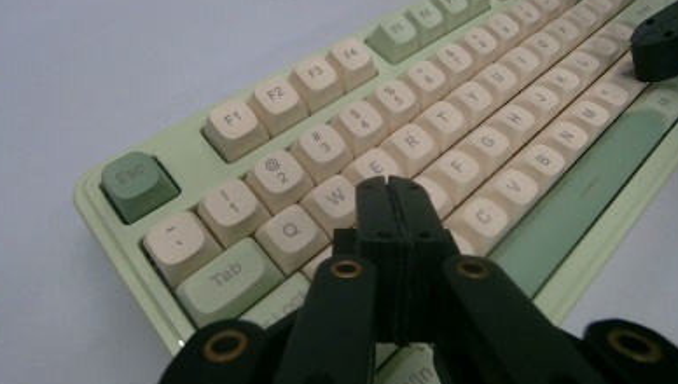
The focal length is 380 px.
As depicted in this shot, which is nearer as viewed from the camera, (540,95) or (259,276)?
(259,276)

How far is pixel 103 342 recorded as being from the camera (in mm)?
130

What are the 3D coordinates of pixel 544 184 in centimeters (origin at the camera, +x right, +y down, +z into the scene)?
(7.5, -0.3, 13.7)

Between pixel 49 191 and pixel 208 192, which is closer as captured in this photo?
pixel 208 192

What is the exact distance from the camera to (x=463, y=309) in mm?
59

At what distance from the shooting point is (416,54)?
0.17m

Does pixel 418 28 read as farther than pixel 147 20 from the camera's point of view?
No

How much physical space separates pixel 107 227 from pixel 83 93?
0.11 meters

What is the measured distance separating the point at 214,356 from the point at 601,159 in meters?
0.15

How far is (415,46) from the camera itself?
171 mm

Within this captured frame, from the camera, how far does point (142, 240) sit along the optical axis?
121mm

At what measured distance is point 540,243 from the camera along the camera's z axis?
0.12m

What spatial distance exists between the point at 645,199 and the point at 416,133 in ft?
0.31

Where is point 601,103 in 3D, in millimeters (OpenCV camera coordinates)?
(115, -39, 162)

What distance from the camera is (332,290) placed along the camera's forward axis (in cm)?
6.3

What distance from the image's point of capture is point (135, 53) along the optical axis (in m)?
0.21

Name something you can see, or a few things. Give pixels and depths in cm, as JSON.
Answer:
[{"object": "keys", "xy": [387, 163], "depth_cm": 13.7}]

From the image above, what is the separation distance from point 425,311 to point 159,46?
0.692 feet
